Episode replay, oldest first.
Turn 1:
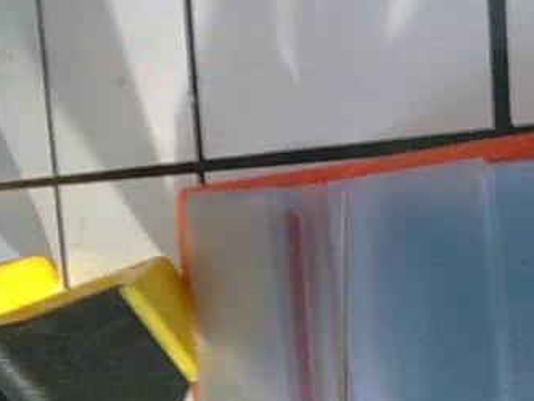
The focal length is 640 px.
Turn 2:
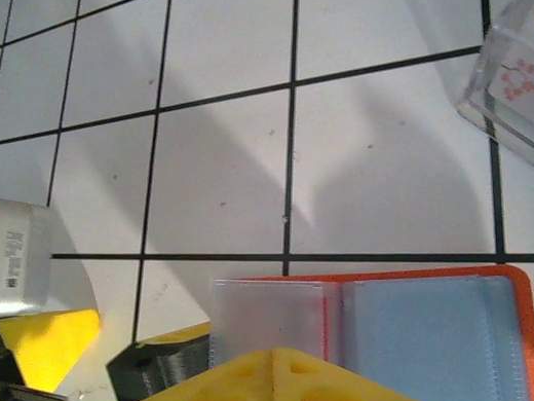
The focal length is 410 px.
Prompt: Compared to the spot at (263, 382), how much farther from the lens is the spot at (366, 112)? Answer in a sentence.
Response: My estimate is 0.143 meters.

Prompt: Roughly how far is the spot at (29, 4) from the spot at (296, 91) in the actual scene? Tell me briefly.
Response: Around 0.306 meters, point to point.

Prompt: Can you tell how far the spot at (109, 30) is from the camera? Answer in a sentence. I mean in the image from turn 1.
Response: It's about 0.230 meters away.

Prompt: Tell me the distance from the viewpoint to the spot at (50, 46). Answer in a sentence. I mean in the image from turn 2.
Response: That's 0.355 meters.

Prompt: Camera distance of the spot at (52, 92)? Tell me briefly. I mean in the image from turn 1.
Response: Approximately 0.268 meters.

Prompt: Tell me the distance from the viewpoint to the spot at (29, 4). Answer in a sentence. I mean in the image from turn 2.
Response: That's 0.384 meters.

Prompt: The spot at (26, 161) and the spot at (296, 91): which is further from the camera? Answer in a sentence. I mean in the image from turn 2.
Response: The spot at (26, 161) is the more distant one.

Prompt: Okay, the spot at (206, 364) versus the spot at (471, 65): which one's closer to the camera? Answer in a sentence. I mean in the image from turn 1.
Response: That would be the spot at (471, 65).

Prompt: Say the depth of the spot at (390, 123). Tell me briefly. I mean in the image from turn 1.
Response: Depth: 0.143 meters.

